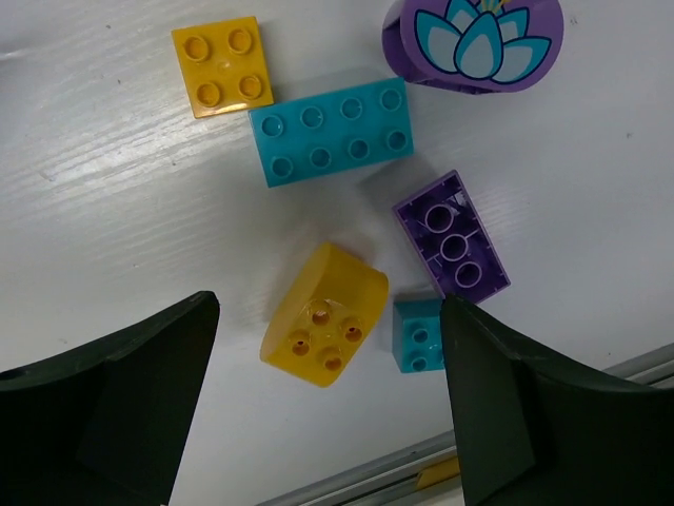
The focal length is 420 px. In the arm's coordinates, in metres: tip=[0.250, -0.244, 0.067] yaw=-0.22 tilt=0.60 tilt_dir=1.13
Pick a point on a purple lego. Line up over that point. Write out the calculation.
Purple lego: pixel (440, 221)
Spot straight below the gripper: (314, 280)
Gap right in the picture ≈ 0.058 m
Gap up in the picture ≈ 0.021 m
Picture right, in the arm's axes = (cos(yaw), sin(yaw)) = (cos(-0.22), sin(-0.22)) = (0.976, -0.218)
Picture up, in the arm's axes = (-sin(yaw), cos(yaw)) = (0.218, 0.976)
Move = gap right · picture right + gap up · picture up = 0.058 · (0.976, -0.218) + 0.021 · (0.218, 0.976) = (0.061, 0.008) m
Goal = tip + move = (0.250, -0.244) + (0.061, 0.008) = (0.311, -0.236) m
Length of the move = √(0.061² + 0.008²) = 0.062 m
Already lined up (within 0.02 m)? 0.062 ≥ 0.02, so no
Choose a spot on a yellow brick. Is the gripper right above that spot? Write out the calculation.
Yellow brick: pixel (331, 308)
Spot straight below the gripper: (314, 280)
Gap right in the picture ≈ 0.007 m
Gap up in the picture ≈ -0.011 m
Picture right, in the arm's axes = (cos(yaw), sin(yaw)) = (cos(-0.22), sin(-0.22)) = (0.976, -0.218)
Picture up, in the arm's axes = (-sin(yaw), cos(yaw)) = (0.218, 0.976)
Move = gap right · picture right + gap up · picture up = 0.007 · (0.976, -0.218) + (-0.011) · (0.218, 0.976) = (0.004, -0.012) m
Goal = tip + move = (0.250, -0.244) + (0.004, -0.012) = (0.254, -0.256) m
Length of the move = √(0.004² + (-0.012)²) = 0.013 m
Lined up (within 0.02 m)? 0.013 < 0.02, so yes
